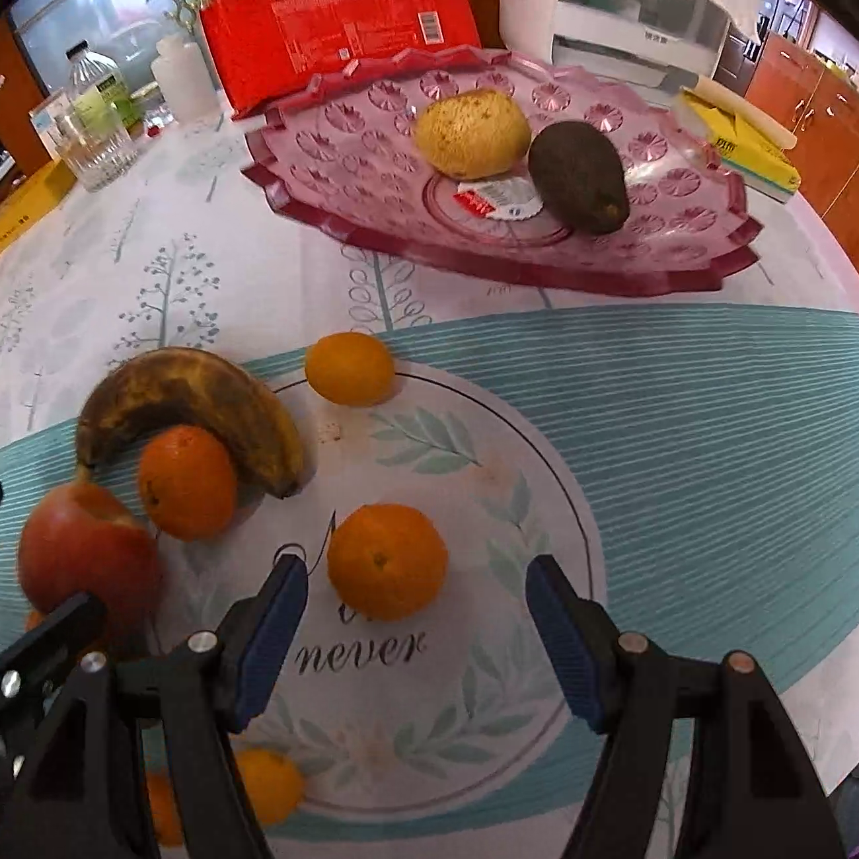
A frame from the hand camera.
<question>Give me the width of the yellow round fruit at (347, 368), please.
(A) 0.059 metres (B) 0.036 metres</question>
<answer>(B)</answer>
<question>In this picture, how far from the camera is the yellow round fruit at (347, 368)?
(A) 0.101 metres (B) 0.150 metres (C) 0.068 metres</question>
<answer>(B)</answer>
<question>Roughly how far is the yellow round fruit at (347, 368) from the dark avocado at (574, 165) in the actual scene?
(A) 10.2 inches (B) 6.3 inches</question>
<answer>(B)</answer>
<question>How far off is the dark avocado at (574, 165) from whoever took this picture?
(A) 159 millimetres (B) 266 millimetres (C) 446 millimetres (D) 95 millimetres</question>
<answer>(A)</answer>
